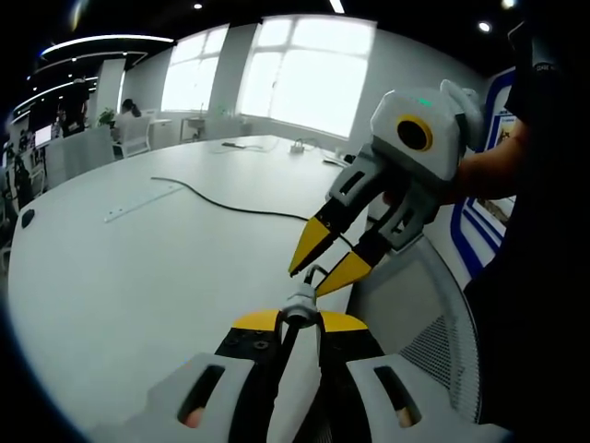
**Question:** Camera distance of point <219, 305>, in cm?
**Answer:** about 26.7 centimeters

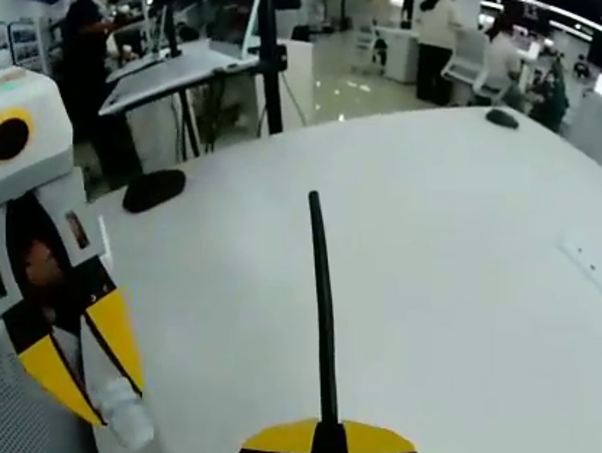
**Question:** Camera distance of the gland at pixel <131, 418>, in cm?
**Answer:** about 9.3 centimeters

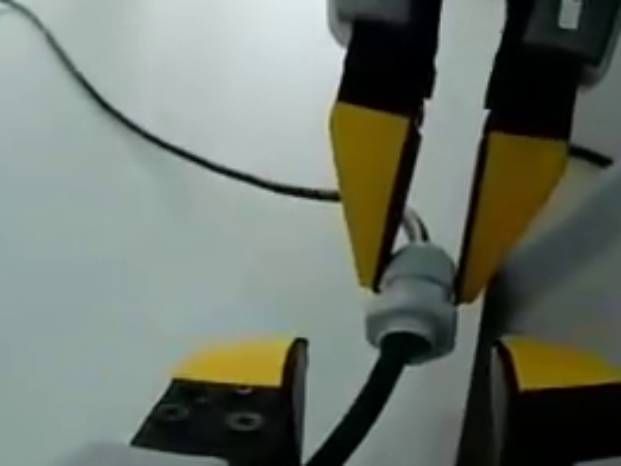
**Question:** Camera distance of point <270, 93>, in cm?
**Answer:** about 47.9 centimeters

